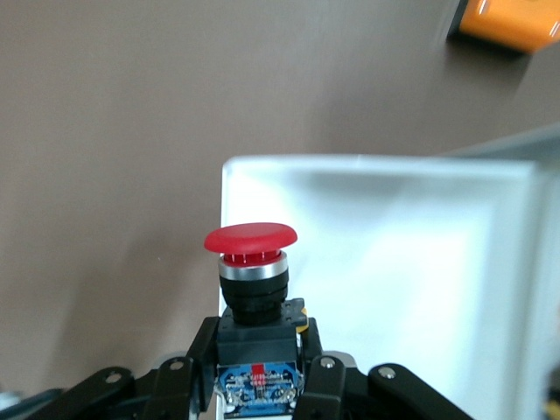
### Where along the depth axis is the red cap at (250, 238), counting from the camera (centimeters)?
14.0 cm

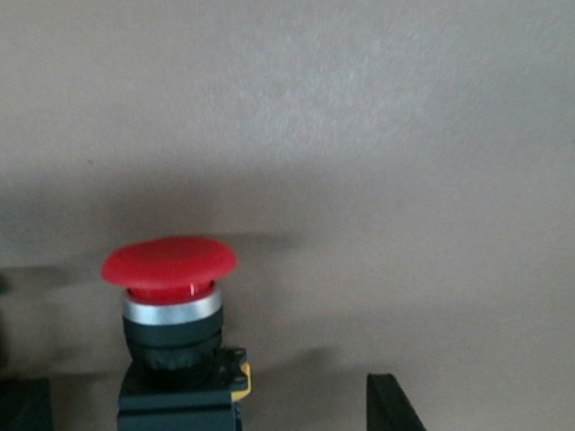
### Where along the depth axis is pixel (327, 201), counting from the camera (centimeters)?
17.6 cm

